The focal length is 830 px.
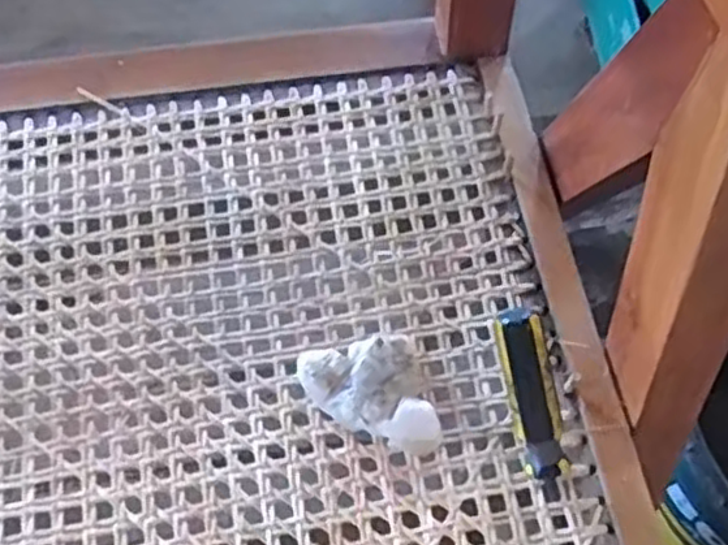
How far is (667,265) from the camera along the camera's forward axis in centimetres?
37.5

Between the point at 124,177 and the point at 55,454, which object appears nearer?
the point at 55,454

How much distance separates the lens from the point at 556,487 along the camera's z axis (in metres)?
0.424

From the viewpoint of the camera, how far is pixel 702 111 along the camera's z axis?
1.060 feet

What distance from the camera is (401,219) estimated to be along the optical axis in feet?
1.616

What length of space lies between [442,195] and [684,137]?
7.13 inches

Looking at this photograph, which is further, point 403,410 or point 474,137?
point 474,137

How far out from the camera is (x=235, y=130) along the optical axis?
1.699ft

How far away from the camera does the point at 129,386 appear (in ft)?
1.464

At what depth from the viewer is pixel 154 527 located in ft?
1.362

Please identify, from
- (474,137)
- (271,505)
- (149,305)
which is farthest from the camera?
(474,137)

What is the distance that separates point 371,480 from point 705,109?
0.781 feet

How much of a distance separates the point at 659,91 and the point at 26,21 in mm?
975

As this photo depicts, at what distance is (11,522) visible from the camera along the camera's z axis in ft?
1.365

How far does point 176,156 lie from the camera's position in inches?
20.07

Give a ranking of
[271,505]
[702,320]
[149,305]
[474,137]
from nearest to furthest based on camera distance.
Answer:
1. [702,320]
2. [271,505]
3. [149,305]
4. [474,137]

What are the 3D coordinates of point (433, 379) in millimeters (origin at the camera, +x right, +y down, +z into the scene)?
(37, 58, 449)

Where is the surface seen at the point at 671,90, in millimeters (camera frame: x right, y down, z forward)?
(129, -76, 347)

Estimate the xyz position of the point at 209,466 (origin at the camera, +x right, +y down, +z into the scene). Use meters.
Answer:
(-0.080, 0.100, 0.428)

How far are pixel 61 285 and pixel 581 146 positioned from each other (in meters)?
0.302

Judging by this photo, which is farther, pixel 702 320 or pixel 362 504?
pixel 362 504

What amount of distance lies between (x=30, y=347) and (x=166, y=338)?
0.243ft

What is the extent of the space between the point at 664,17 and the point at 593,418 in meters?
0.207
